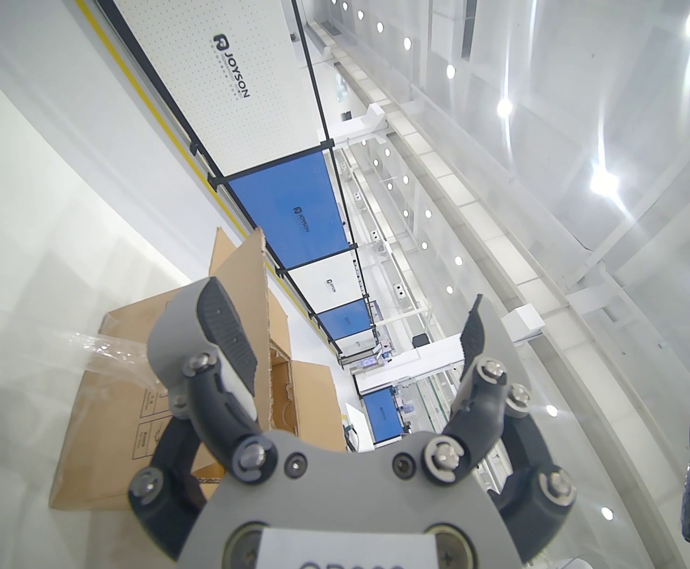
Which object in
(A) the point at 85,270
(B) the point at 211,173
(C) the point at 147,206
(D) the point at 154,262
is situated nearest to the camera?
(A) the point at 85,270

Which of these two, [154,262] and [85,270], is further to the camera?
[154,262]

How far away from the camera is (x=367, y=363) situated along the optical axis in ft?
24.354

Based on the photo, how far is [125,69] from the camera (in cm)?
148.5

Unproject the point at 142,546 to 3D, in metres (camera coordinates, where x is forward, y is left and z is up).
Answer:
(0.281, 0.257, -0.322)

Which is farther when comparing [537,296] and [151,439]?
[537,296]

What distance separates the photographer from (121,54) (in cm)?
146.7

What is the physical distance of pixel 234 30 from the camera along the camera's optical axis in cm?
157.0

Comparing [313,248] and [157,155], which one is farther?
[313,248]

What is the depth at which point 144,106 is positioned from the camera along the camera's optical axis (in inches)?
63.49

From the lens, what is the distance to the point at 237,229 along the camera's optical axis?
8.588ft

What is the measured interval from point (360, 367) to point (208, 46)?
7.215 m

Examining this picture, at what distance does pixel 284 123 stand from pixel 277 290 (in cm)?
193.2

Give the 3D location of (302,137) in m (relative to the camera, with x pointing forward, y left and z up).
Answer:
(2.251, 0.435, 1.310)

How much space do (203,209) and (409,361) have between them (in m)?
6.639

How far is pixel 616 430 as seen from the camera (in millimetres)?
5246

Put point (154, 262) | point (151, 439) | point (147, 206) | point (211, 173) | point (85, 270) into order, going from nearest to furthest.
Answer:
point (151, 439), point (85, 270), point (154, 262), point (147, 206), point (211, 173)

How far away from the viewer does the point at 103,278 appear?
0.364 metres

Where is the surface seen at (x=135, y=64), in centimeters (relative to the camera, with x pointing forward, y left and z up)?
(159.4, 147.2, 149.5)

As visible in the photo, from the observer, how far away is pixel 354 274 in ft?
13.455

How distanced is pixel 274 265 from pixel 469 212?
6896 mm

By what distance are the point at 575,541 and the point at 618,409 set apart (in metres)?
3.663

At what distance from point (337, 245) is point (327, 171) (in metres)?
1.109
